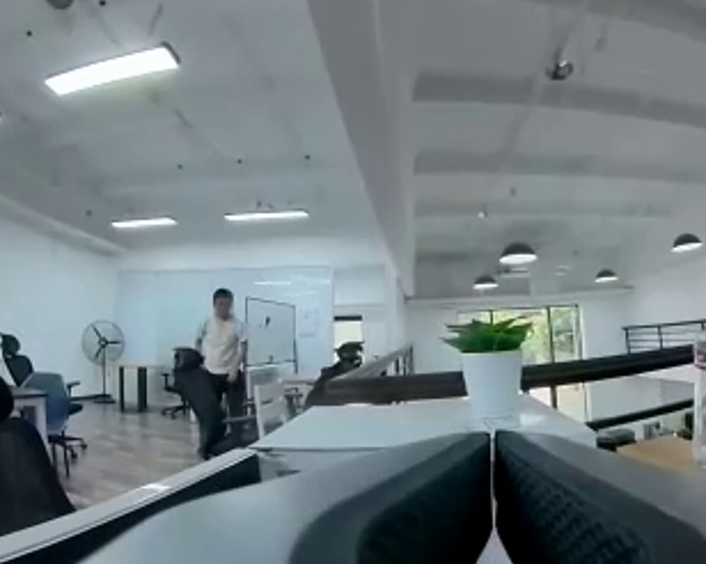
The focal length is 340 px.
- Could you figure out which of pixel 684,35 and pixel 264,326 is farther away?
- pixel 264,326
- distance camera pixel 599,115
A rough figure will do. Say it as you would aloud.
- three hundred forty-three centimetres
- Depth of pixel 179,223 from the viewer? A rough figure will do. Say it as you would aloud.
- seven hundred eleven centimetres
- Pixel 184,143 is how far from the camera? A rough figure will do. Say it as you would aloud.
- five hundred three centimetres
